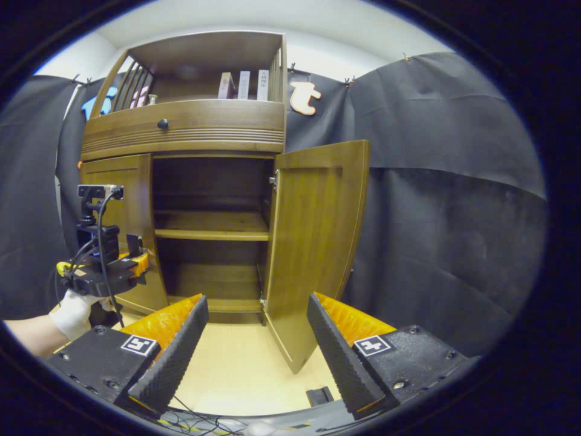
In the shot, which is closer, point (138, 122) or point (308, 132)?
point (138, 122)

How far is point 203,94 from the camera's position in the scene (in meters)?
0.605

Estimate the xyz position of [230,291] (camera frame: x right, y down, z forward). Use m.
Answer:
(-0.205, 0.297, 0.613)

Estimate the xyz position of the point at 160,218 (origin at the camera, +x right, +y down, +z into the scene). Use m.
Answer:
(-0.417, -0.001, 0.519)

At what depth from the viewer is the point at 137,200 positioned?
28.0cm

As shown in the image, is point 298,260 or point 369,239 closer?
point 298,260

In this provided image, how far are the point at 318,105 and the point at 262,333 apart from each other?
119.8 cm

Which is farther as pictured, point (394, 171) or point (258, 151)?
point (394, 171)

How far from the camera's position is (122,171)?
0.259m

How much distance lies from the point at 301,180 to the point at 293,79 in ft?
3.127

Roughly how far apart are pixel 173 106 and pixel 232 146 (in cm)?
19.3

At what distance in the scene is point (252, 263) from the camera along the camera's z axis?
2.752 feet

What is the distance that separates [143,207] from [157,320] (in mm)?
299

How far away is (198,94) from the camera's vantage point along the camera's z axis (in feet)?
1.961

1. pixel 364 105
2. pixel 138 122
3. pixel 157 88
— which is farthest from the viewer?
pixel 364 105

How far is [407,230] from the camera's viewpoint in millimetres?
710

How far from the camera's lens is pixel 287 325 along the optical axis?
13.59 inches

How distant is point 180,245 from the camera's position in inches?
28.62

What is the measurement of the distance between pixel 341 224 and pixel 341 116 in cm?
104.6

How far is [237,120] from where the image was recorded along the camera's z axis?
36.3 centimetres

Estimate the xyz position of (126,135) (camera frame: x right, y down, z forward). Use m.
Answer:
(-0.377, -0.235, 0.295)

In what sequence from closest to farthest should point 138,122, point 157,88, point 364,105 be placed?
1. point 138,122
2. point 157,88
3. point 364,105

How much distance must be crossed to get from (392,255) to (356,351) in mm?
834
